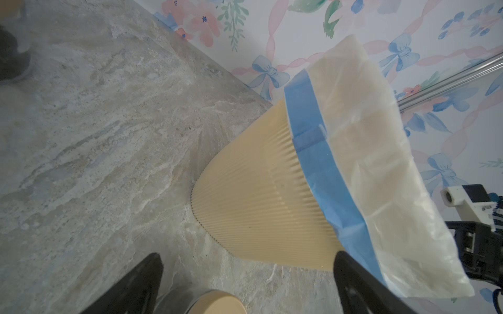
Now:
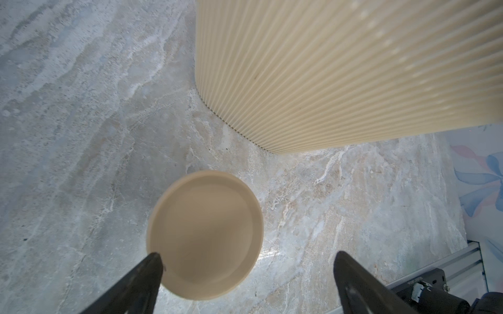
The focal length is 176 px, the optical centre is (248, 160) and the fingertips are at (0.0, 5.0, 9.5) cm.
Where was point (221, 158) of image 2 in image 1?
[201, 264]
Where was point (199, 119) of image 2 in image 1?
[189, 230]
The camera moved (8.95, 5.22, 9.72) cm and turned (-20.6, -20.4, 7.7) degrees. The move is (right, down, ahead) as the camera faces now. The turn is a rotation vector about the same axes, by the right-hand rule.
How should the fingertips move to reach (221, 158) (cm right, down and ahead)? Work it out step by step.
In image 1: (201, 264)
Lens distortion: small
Without the rotation = (201, 264) rotated by (20.6, 20.4, -7.7) degrees = (275, 190)
Shift in x = 275 − 221 = 54 px
Pixels from centre = 275 − 248 = 27 px
Depth = (focal length × move right − pixels from centre × move ahead) ÷ shift = (176 × 8.95 − 27 × 9.72) ÷ 54 = (1575.2 − 262.44) ÷ 54 = 1312.76 ÷ 54 = 24.3 cm
Right of the camera = (x − centre x) × depth ÷ focal length = (221 − 248) × 24.3 ÷ 176 = -3.7 cm
Down from the camera = (y − centre y) × depth ÷ focal length = (158 − 160) × 24.3 ÷ 176 = -0.3 cm
From the fingertips = (right, down, depth) − fingertips = (-3.7, -0.3, 24.3) − (0.0, 5.0, 9.5) = (-3.7, -5.3, 14.8) cm
Between the fingers? no
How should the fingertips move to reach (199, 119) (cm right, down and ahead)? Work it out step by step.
In image 1: (189, 230)
Lens distortion: small
Without the rotation = (189, 230) rotated by (20.6, 20.4, -7.7) degrees = (261, 164)
Shift in x = 261 − 199 = 62 px
Pixels from centre = 261 − 248 = 13 px
Depth = (focal length × move right − pixels from centre × move ahead) ÷ shift = (176 × 8.95 − 13 × 9.72) ÷ 62 = (1575.2 − 126.36) ÷ 62 = 1448.84 ÷ 62 = 23.4 cm
Right of the camera ≈ -6.5 cm
Down from the camera ≈ -5.0 cm
From the fingertips = (right, down, depth) − fingertips = (-6.5, -5.0, 23.4) − (0.0, 5.0, 9.5) = (-6.5, -10.0, 13.9) cm
Between the fingers? no
